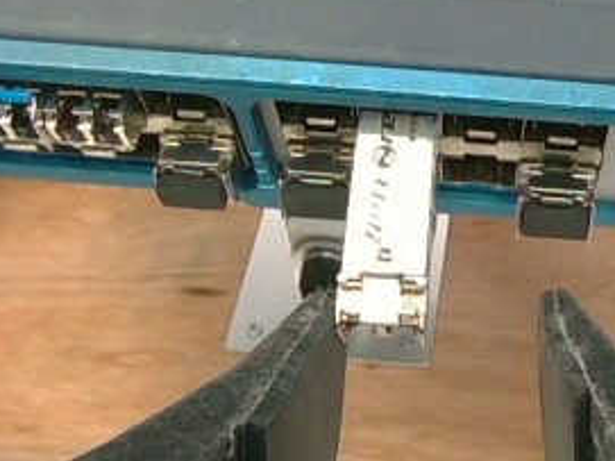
(1) From where this photo was taken, how far away is the point at [489, 114]?
A) 14 cm
B) 29 cm
Solution: A) 14 cm
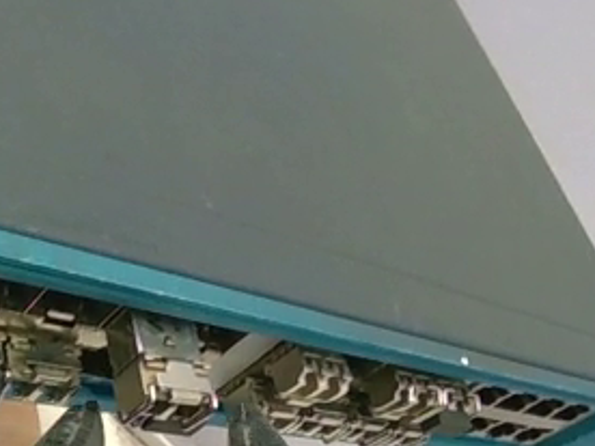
(2) From where this photo was taken, how far away is the point at [117, 423]?
A) 90 cm
B) 29 cm
C) 51 cm
Solution: C) 51 cm
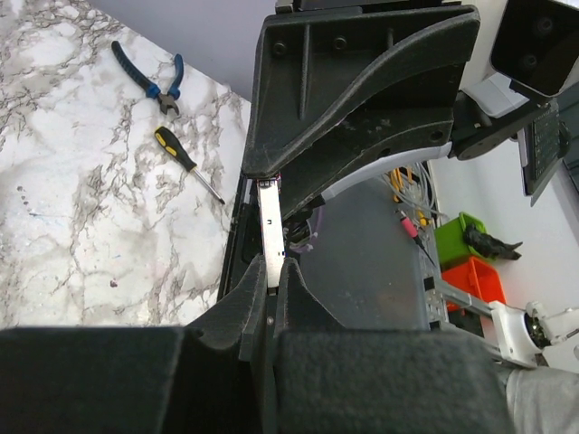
(3) From where this photo was taken, how far away is the point at [264, 36]?
A) 26 cm
B) 17 cm
Solution: B) 17 cm
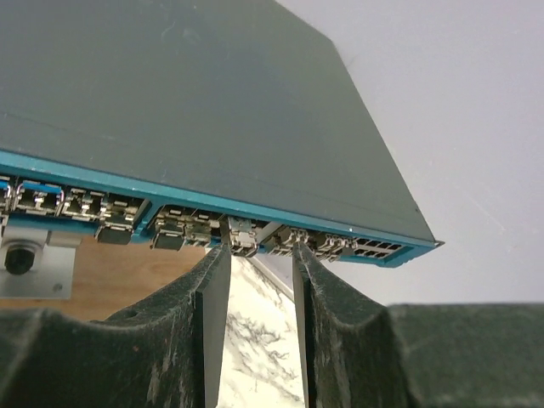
(4) From where this photo was taken, how far away is the point at [487, 17]?
A) 20 cm
B) 34 cm
Solution: B) 34 cm
